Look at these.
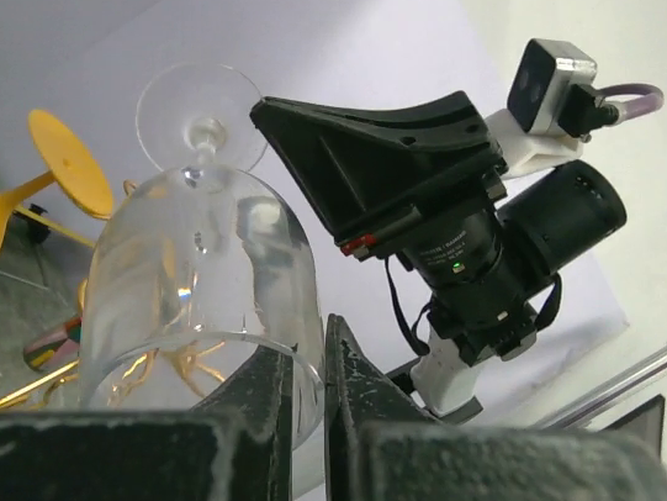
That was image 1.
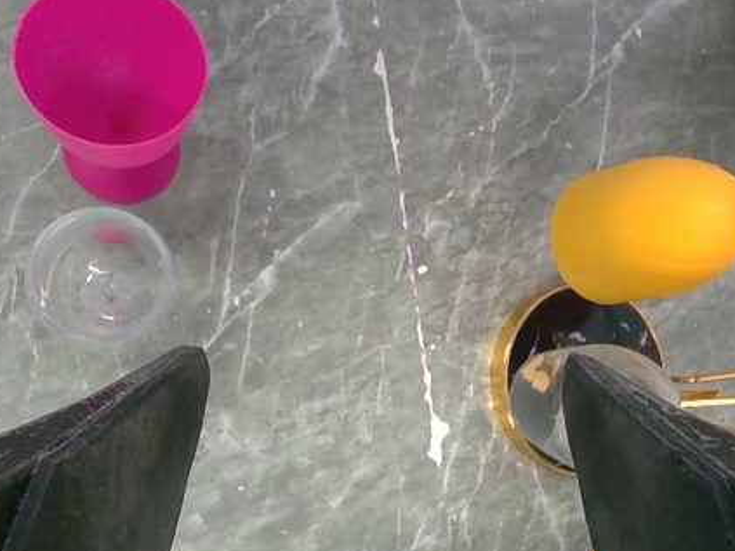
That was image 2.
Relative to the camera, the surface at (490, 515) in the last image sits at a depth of 53.0 cm.
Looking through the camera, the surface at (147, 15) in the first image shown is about 87.1 cm away.
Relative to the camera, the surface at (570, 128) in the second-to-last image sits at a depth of 26.2 cm.
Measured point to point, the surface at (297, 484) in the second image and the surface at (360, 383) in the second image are 8.4 cm apart.
